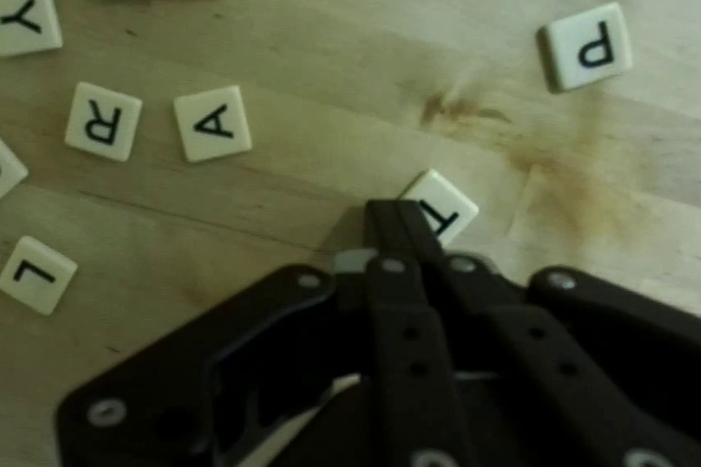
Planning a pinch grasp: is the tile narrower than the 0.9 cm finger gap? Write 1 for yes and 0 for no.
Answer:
0
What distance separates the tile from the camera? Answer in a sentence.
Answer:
The distance from the camera to the tile is 16.9 cm.
